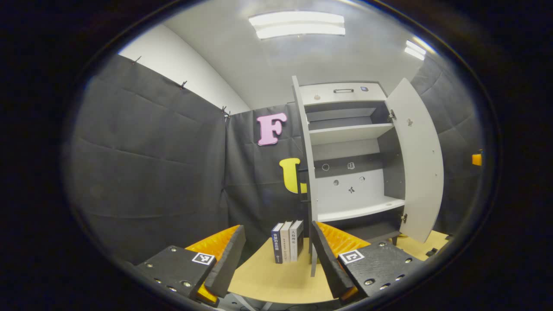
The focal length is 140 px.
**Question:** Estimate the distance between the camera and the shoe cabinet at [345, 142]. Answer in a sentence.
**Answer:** The range from the camera to the shoe cabinet at [345, 142] is 30.6in.

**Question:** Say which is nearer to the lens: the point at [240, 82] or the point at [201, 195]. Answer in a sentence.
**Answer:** Of the point at [240, 82] and the point at [201, 195], the shallower in depth is the point at [201, 195].

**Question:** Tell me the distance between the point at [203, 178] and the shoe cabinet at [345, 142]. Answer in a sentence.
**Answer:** The estimated distance from the shoe cabinet at [345, 142] to the point at [203, 178] is 44.1in.

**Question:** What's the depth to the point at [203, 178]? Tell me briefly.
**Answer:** From the lens, the point at [203, 178] is about 40.9in away.

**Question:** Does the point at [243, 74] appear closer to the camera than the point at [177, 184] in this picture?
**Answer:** No

